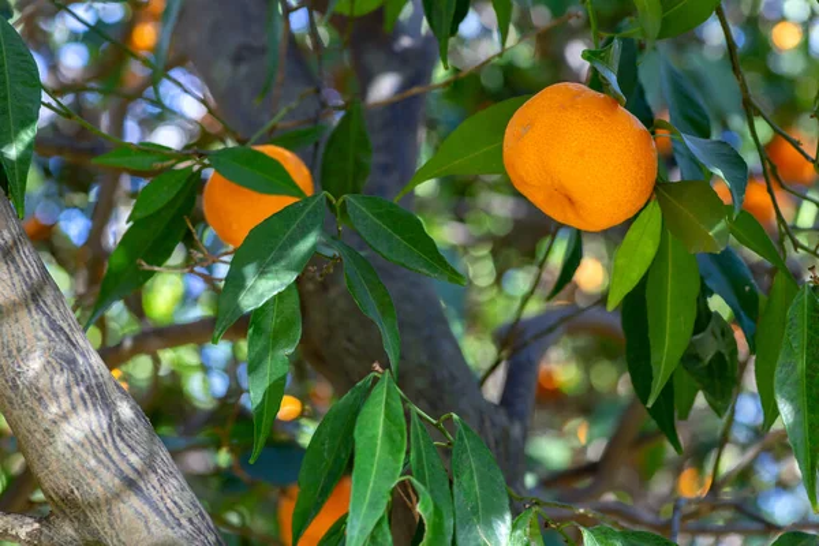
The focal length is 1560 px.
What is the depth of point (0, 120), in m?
0.644
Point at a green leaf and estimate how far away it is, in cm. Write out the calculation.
Position in the image: (270, 359)
Edges: (253, 462), (291, 284)
Span in the image = √((291 − 253)² + (462 − 284)²) = 182 px
Physical span ≈ 7.5 cm
Depth = focal length × physical span / span in the image = 1560 × 7.5 / 182 = 64.3 cm
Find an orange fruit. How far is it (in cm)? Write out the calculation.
Position in the image: (580, 157)
Edges: (515, 112), (646, 201)
Span in the image = √((646 − 515)² + (201 − 112)²) = 158 px
Physical span ≈ 6.8 cm
Depth = focal length × physical span / span in the image = 1560 × 6.8 / 158 = 67.1 cm
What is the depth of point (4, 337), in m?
0.614
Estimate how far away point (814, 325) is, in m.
0.658
